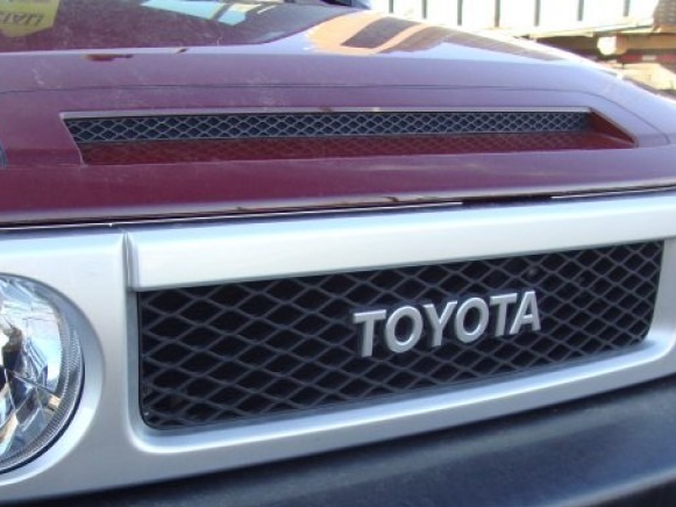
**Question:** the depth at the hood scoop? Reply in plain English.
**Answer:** Approximately 193 centimetres.

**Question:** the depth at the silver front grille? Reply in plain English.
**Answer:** Approximately 186 centimetres.

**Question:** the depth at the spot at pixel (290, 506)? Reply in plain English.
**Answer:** Approximately 179 centimetres.

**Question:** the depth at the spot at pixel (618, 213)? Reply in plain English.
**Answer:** Approximately 200 centimetres.

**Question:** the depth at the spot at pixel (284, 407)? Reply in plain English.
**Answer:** Approximately 187 centimetres.

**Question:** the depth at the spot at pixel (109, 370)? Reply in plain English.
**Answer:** Approximately 171 centimetres.

